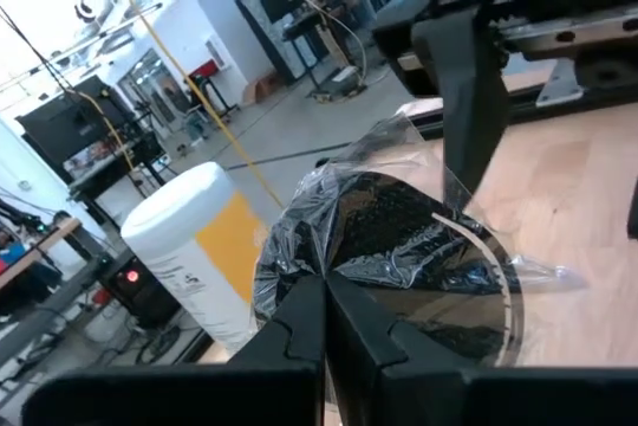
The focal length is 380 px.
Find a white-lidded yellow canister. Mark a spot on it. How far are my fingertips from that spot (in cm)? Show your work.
Where the fingertips would meet: pixel (321, 284), depth ≈ 11.0 cm
White-lidded yellow canister: pixel (194, 232), depth ≈ 30.2 cm
Forward = object depth - fingertip depth = 30.2 - 11.0 = 19.2 cm
Right of the fingertips ≈ -8.2 cm
Down from the fingertips ≈ -0.7 cm
Total distance = √(forward² + right² + down²) = √(19.2² + (-8.2)² + (-0.7)²) = 20.9 cm
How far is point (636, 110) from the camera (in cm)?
42.5
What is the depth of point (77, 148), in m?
2.78
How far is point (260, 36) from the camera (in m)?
6.04
